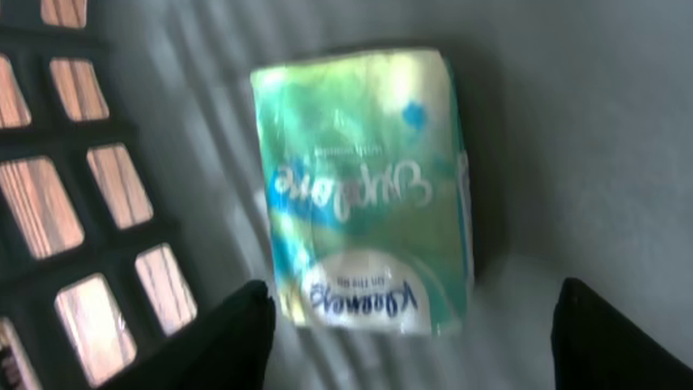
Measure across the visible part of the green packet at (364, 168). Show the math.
True size ≈ 7.4 cm
Edge pixels: (351, 55), (384, 331)
Size in the image = sqrt((384 - 351)^2 + (331 - 55)^2) = 278 px
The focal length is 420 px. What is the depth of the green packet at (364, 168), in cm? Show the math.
Depth = focal length * true size / size in the image = 420 * 7.4 / 278 = 11.2 cm
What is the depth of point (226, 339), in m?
0.073
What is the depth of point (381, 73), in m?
0.109
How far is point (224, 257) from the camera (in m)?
0.154
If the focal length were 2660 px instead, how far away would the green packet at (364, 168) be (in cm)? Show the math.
Depth = focal length * true size / size in the image = 2660 * 7.4 / 278 = 70.8 cm
